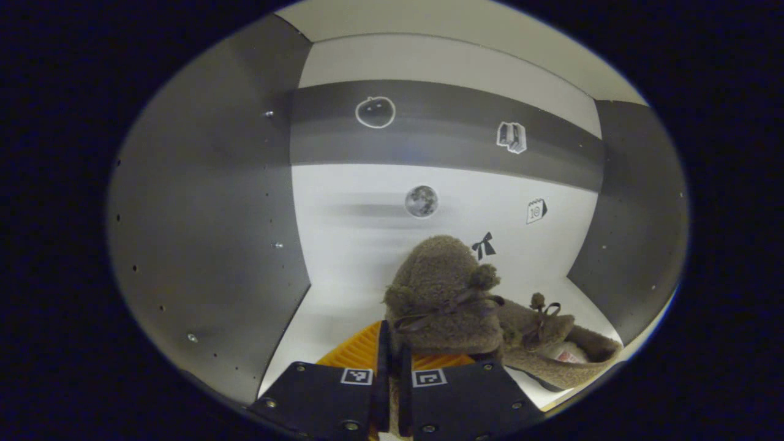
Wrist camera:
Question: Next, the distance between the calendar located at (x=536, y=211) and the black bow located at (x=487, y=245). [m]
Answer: 0.096 m

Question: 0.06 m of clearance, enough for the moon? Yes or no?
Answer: Yes

